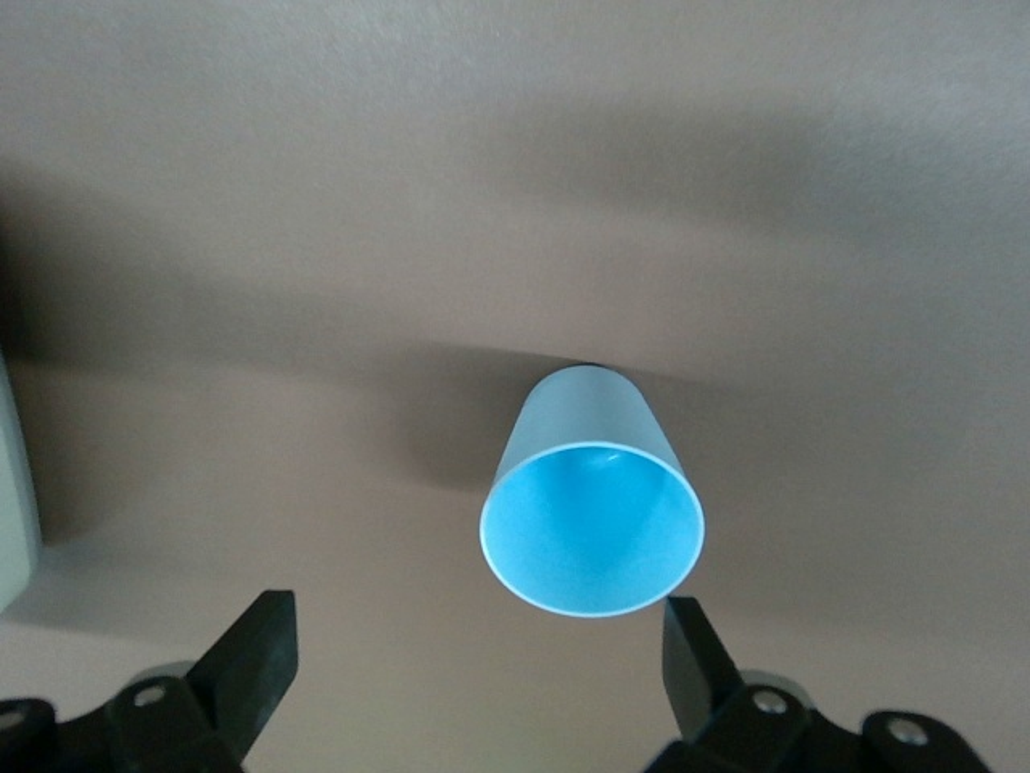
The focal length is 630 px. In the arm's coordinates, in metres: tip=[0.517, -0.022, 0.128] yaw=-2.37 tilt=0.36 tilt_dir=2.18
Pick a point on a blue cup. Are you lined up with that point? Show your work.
Blue cup: pixel (591, 527)
Where the gripper would land: (513, 403)
Error right in the image ≈ 0.034 m
Error up in the image ≈ -0.040 m
Image right, in the arm's axes = (cos(yaw), sin(yaw)) = (cos(-2.37), sin(-2.37)) = (-0.717, -0.697)
Image up, in the arm's axes = (-sin(yaw), cos(yaw)) = (0.697, -0.717)
Move = error right × image right + error up × image up = 0.034 × (-0.717, -0.697) + (-0.040) × (0.697, -0.717) = (-0.052, 0.005) m
Target = tip + move = (0.517, -0.022) + (-0.052, 0.005) = (0.465, -0.017) m
Length of the move = √((-0.052)² + 0.005²) = 0.052 m
Lined up (within 0.02 m)? 0.052 ≥ 0.02, so no
